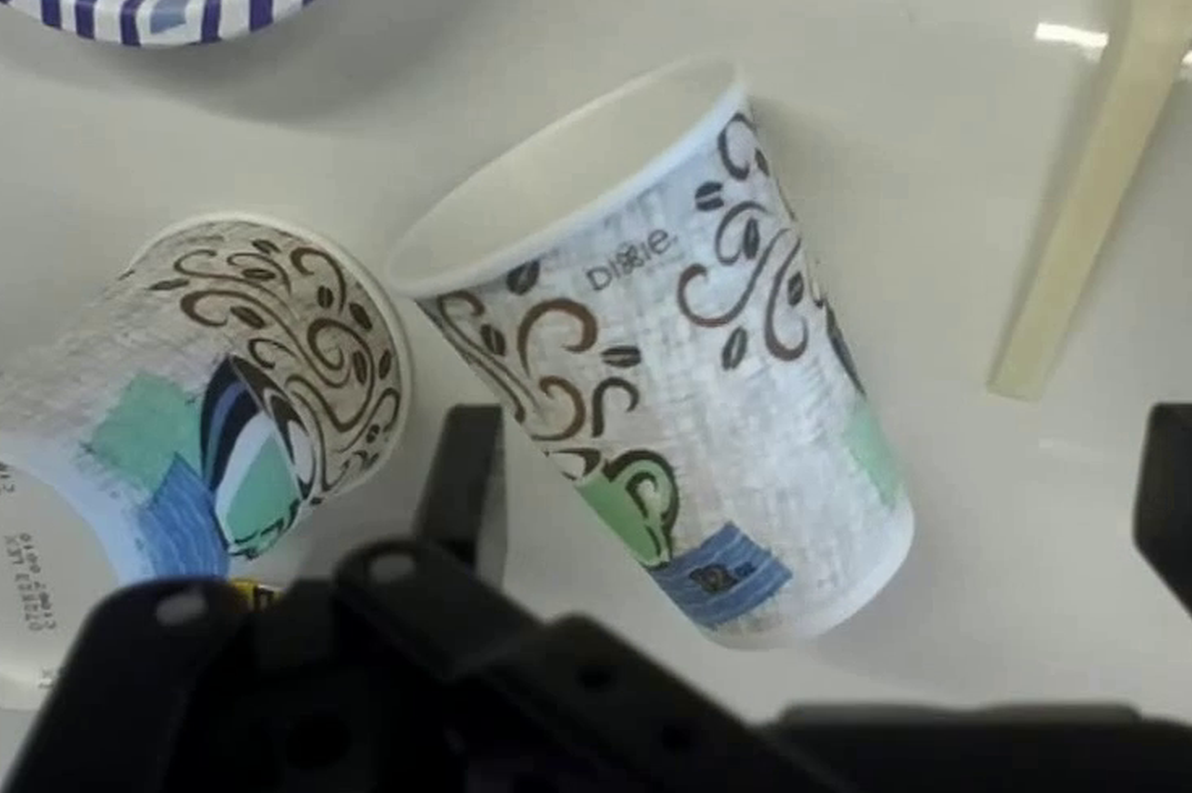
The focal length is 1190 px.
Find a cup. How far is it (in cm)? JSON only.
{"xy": [608, 275], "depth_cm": 22.5}
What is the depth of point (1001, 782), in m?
0.089
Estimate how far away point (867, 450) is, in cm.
26.4
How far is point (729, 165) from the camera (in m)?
0.232
